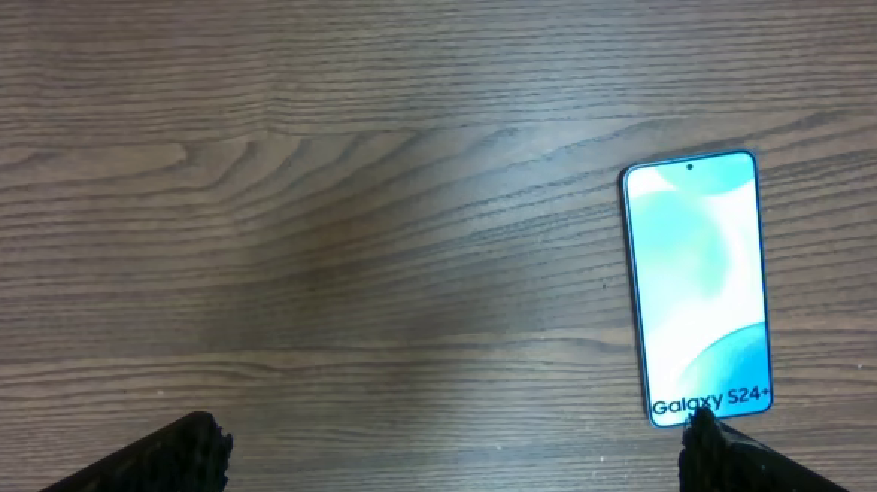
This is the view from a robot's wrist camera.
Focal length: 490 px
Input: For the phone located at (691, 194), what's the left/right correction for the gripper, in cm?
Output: My estimate is 13.1 cm to the right.
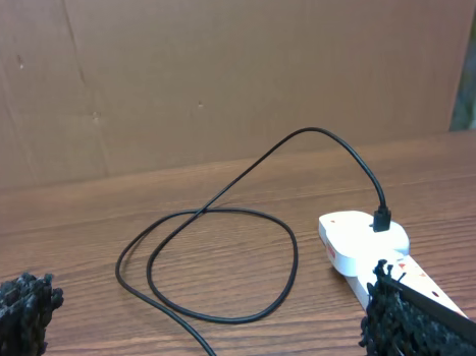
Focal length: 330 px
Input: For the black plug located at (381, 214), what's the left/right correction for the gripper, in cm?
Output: My estimate is 15.2 cm to the right.
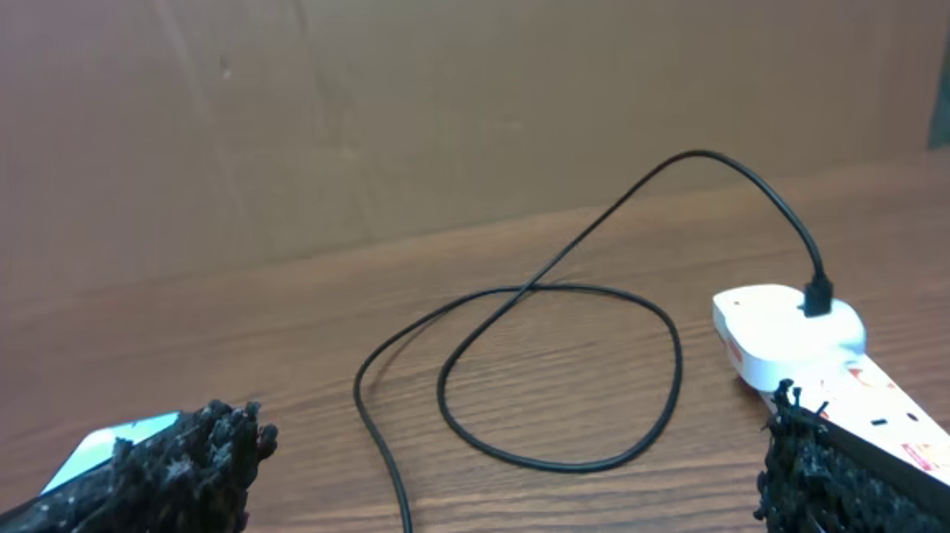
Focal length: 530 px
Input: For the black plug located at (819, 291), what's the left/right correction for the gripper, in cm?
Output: My estimate is 16.6 cm to the right.
